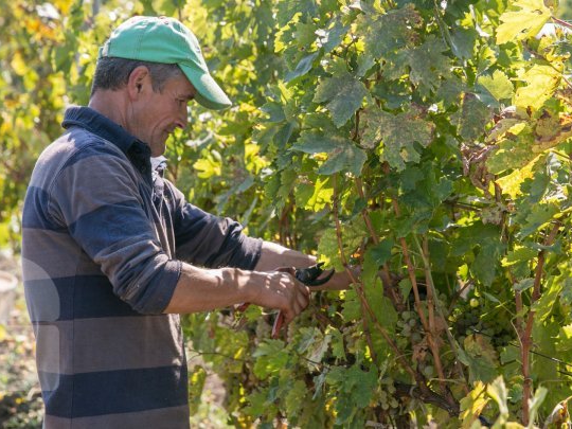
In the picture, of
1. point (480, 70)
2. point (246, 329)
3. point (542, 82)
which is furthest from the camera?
point (246, 329)

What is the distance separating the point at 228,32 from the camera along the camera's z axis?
3622 millimetres

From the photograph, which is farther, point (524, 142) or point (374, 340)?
point (374, 340)

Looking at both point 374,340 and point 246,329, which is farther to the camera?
point 246,329

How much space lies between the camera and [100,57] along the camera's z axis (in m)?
2.79

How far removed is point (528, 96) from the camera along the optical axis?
208cm

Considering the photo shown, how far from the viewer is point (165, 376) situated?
2704 millimetres

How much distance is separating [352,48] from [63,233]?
0.83 meters

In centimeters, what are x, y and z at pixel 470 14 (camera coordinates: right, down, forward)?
(45, -48, 250)

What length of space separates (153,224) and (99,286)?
0.67 feet

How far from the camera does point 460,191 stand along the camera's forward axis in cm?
259

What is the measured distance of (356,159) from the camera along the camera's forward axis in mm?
2262

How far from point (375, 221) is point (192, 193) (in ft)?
3.90

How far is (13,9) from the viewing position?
28.6 ft

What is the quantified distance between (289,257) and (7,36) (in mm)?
6552

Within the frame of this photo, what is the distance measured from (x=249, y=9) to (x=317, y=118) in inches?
49.9

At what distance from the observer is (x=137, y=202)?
96.5 inches

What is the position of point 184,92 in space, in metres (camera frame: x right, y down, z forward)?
(-0.27, -0.32, 2.72)

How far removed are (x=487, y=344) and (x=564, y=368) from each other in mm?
220

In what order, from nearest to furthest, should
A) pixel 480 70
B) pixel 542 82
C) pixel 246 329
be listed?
pixel 542 82 → pixel 480 70 → pixel 246 329

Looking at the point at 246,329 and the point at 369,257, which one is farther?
the point at 246,329

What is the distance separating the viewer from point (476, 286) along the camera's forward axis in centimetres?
269

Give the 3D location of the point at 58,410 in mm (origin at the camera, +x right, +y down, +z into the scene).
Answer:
(-574, 495, 2607)
